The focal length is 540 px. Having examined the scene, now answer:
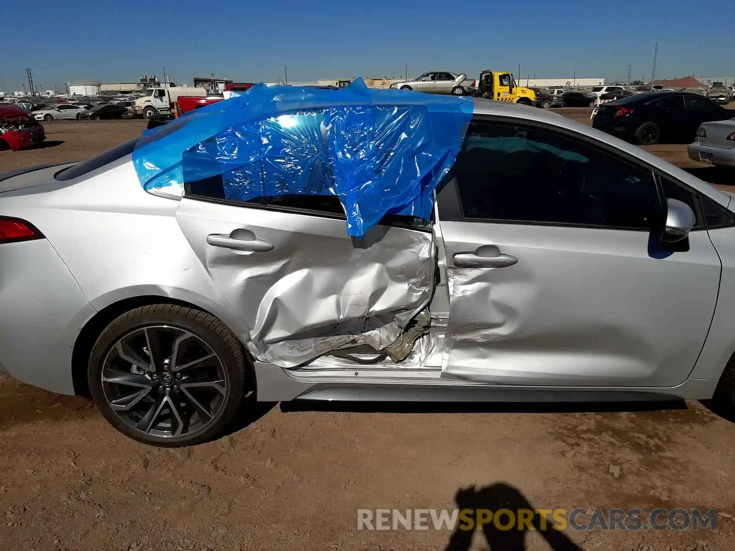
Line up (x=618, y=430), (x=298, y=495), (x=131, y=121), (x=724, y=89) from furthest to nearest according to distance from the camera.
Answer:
(x=724, y=89) → (x=131, y=121) → (x=618, y=430) → (x=298, y=495)

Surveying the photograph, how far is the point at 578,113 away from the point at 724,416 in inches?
1297

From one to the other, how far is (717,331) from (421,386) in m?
1.47

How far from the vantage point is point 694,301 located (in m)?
2.61

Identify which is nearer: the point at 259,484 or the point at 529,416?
the point at 259,484

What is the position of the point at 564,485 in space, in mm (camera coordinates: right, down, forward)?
(935, 996, 2574)

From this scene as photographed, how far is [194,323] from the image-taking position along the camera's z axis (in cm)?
259

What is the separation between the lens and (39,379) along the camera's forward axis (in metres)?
2.69

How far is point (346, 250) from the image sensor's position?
2.60 m

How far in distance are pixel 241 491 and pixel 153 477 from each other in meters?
0.45

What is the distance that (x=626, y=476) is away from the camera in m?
2.64

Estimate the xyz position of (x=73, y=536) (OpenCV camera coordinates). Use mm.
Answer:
(-1222, 1086, 2254)

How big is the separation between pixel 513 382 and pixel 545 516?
2.04 ft

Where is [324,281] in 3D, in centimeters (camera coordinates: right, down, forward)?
(-21, 3, 264)

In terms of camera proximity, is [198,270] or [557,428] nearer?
[198,270]

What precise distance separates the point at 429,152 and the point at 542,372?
1.22 meters

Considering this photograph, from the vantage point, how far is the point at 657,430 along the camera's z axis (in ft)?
9.82

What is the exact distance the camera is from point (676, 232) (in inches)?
99.0

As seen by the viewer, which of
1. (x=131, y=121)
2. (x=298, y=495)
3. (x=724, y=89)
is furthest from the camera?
(x=724, y=89)

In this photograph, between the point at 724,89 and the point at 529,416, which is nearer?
the point at 529,416

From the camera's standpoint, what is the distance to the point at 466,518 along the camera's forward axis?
2.38 metres

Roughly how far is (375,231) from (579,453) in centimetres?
155

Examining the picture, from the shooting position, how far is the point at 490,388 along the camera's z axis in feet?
8.98
